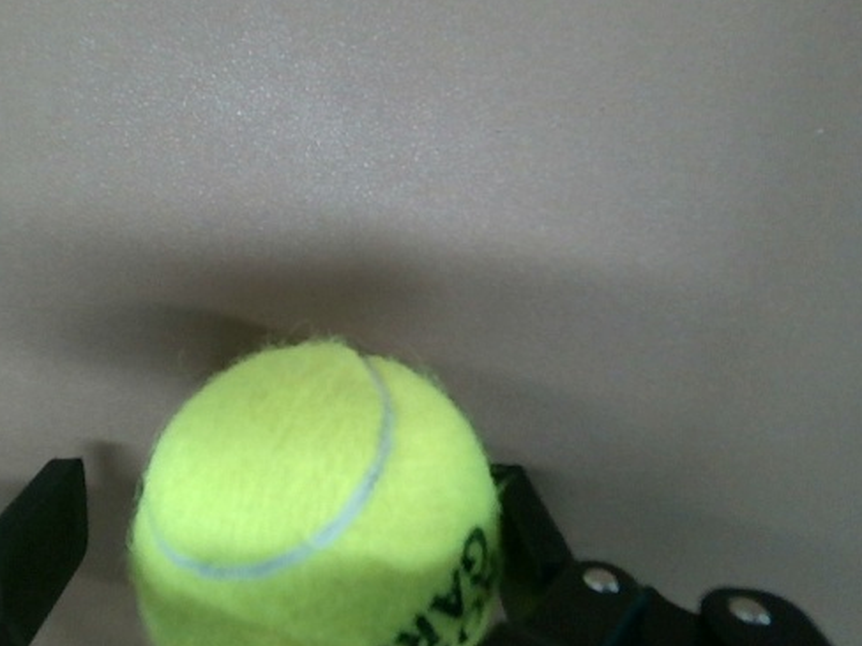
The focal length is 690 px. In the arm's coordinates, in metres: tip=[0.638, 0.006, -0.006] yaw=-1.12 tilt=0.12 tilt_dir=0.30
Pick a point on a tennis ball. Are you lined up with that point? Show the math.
Tennis ball: pixel (317, 516)
Where the gripper would land: (293, 480)
Gap right in the image: about 0.006 m
Gap up in the image: about 0.013 m (measured parallel to the ground, though from here the point appears below the landing spot)
Image right, in the arm's axes = (cos(yaw), sin(yaw)) = (cos(-1.12), sin(-1.12)) = (0.436, -0.900)
Image up, in the arm's axes = (-sin(yaw), cos(yaw)) = (0.900, 0.436)
Move = gap right * image right + gap up * image up = 0.006 * (0.436, -0.900) + 0.013 * (0.900, 0.436) = (0.014, 0.000) m
Target = tip + move = (0.638, 0.006) + (0.014, 0.000) = (0.652, 0.006) m
Distance to move = sqrt(0.014^2 + 0.000^2) = 0.014 m
Lined up (within 0.02 m)? 0.014 < 0.02, so yes
